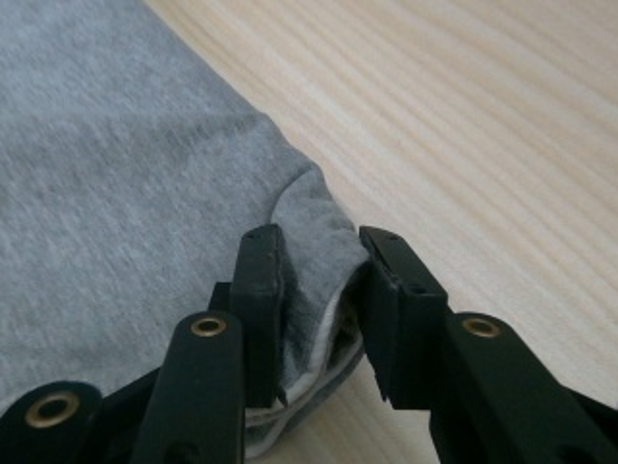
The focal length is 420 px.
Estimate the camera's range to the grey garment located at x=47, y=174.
9.6 centimeters
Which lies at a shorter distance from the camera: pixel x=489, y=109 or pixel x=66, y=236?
pixel x=66, y=236
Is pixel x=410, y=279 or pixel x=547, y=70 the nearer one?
pixel x=410, y=279
